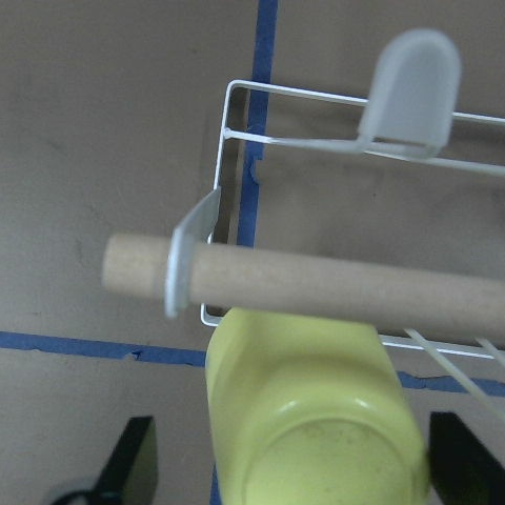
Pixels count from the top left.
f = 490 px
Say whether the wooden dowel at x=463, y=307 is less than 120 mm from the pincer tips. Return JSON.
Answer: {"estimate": true}
